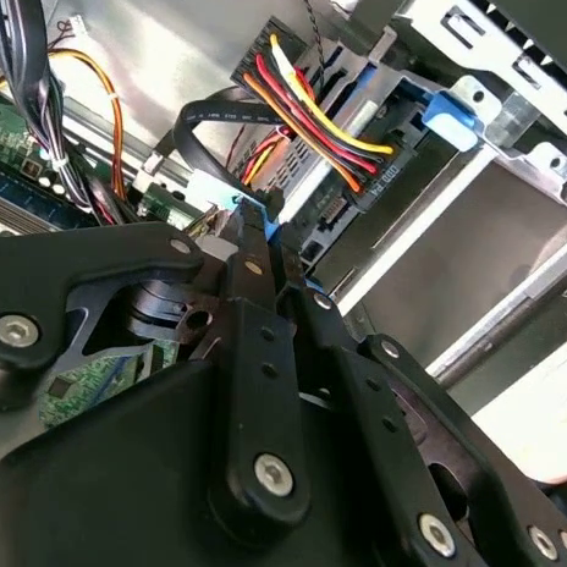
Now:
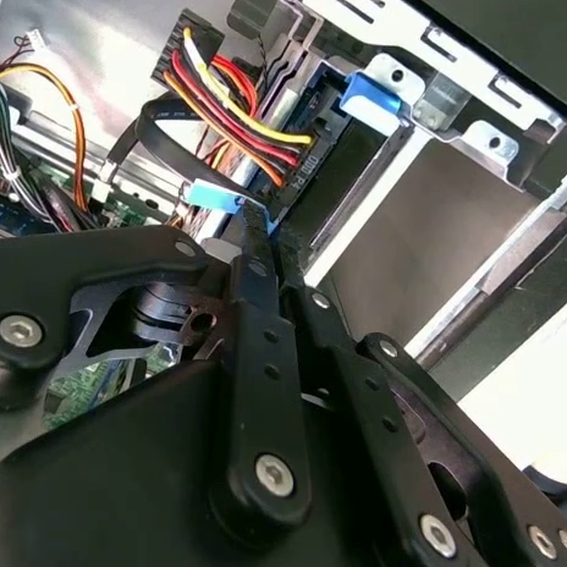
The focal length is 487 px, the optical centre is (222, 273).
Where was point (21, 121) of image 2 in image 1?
hidden
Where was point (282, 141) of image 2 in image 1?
[364, 149]
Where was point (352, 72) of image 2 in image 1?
[436, 90]
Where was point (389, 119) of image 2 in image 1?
[468, 135]
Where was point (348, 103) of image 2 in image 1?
[434, 119]
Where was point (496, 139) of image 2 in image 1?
[557, 160]
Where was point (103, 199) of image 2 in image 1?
[143, 190]
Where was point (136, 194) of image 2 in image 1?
[163, 185]
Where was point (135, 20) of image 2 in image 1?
[178, 14]
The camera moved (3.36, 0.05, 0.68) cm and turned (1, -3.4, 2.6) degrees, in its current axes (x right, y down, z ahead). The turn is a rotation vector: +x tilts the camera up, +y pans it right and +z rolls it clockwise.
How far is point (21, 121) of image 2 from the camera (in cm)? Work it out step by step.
Match in image 1: hidden, so can't triangulate
Depth ≈ 29.1 cm
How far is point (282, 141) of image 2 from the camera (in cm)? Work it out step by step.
Match in image 1: (364, 149)
Lens distortion: small
Corrected for the turn = (364, 149) rotated by (-1, 3.4, -2.6) degrees = (390, 149)
Disparity in x = 390 - 282 = 108 px
Pixels from centre = 390 - 222 = 168 px
Depth = (focal length · move right - pixels from centre · move ahead) / disparity = (487 · 3.36 - 168 · 0.68) / 108 = (1636.32 - 114.24) / 108 = 1522.08 / 108 = 14.1 cm
